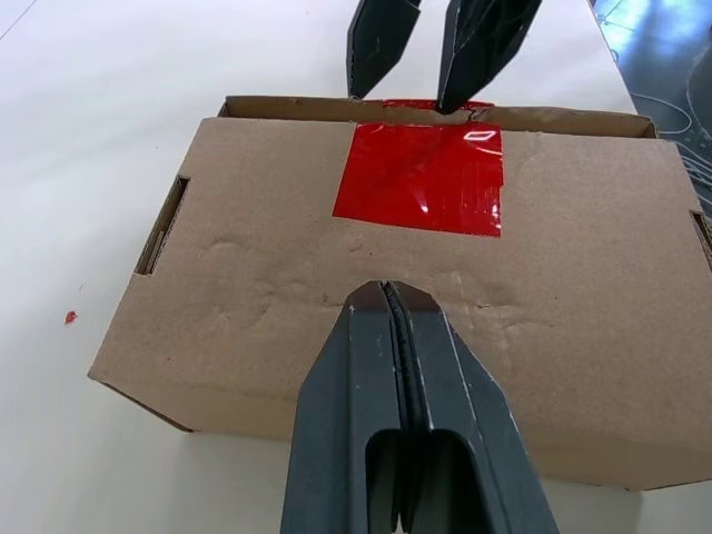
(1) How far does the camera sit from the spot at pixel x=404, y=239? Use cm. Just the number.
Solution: 11.4
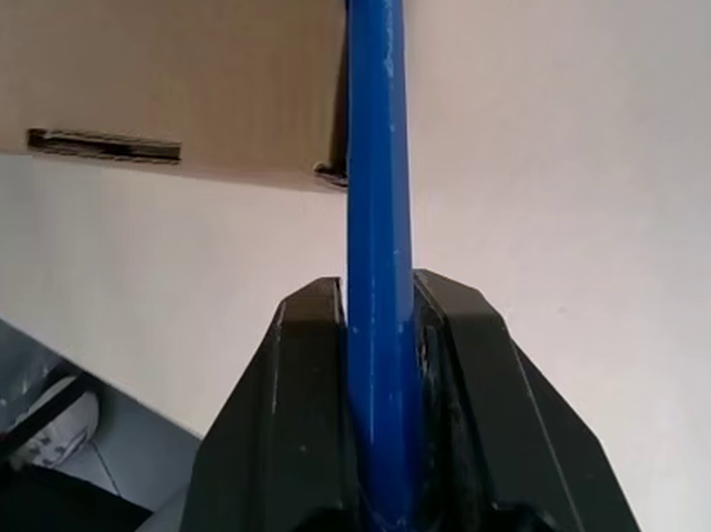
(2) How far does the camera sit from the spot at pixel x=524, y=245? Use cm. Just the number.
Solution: 19.1
